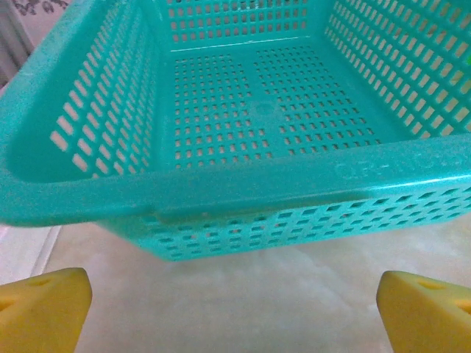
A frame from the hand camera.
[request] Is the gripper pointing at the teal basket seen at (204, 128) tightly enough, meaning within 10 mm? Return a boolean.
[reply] False
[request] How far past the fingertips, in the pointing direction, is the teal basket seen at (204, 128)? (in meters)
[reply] ~0.180 m
